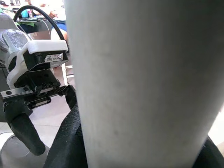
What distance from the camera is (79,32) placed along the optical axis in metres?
0.050

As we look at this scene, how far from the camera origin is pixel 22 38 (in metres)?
0.216

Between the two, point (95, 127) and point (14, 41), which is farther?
point (14, 41)

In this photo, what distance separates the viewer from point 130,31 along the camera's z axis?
43 millimetres

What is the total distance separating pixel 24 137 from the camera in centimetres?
18.4

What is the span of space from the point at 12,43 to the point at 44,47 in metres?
0.095

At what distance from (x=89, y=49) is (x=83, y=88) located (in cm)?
1.7

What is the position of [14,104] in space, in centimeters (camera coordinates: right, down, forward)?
(-12.5, 2.9, 18.2)

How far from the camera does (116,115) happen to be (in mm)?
55

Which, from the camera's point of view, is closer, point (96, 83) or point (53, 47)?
point (96, 83)

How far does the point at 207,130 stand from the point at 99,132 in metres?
0.047

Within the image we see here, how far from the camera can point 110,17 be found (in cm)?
4.4

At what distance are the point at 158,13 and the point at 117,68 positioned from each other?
0.021 m

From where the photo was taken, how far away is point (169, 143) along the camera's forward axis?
0.189 feet

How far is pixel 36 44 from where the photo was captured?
0.140 metres

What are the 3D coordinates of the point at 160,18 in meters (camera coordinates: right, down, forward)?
(0.014, -0.018, 0.041)

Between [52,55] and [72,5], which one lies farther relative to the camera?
[52,55]
